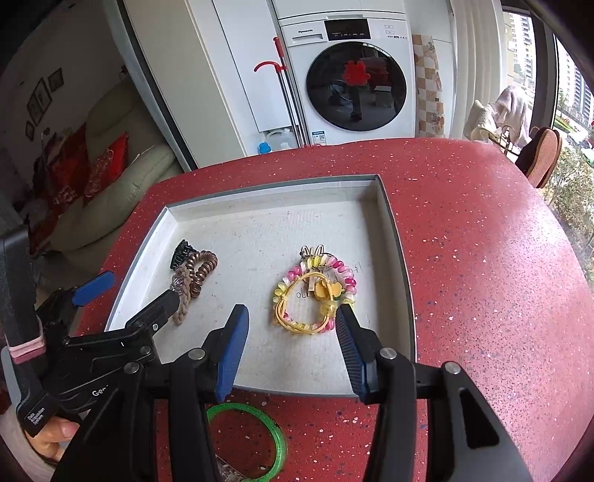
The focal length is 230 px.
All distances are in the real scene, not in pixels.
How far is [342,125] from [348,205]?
100.9cm

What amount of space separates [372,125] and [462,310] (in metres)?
1.14

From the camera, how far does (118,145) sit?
0.96 m

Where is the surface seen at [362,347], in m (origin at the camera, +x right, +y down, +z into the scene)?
(0.028, 0.037, 0.081)

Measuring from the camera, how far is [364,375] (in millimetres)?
70

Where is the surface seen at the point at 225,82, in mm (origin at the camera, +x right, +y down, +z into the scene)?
(-270, -709, 725)

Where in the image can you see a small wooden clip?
(312, 252)

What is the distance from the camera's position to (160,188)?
430mm

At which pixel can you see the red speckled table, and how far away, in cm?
(483, 260), 17.0 cm

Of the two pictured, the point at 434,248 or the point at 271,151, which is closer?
the point at 434,248

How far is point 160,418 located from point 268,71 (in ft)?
4.13

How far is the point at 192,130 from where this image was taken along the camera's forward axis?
0.83m

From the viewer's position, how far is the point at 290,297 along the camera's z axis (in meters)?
0.20

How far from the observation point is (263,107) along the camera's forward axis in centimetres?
102.3

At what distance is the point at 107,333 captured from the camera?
0.11 meters

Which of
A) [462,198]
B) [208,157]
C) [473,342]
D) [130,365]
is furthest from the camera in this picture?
[208,157]

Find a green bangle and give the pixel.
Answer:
[275,438]

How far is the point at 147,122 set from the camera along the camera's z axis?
0.97 meters

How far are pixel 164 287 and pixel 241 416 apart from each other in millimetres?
173

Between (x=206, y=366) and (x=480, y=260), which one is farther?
(x=480, y=260)
